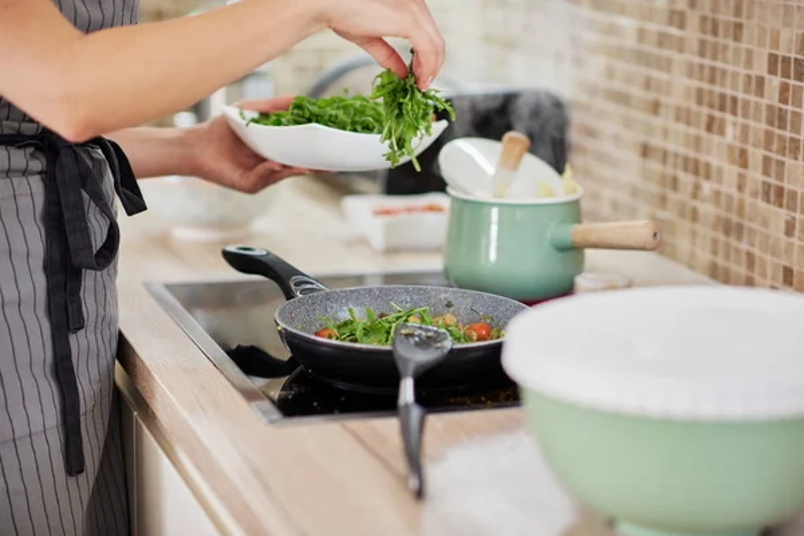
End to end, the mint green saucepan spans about 0.9 ft.
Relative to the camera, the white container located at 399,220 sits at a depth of 9.1 ft.
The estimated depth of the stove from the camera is 7.2 ft.
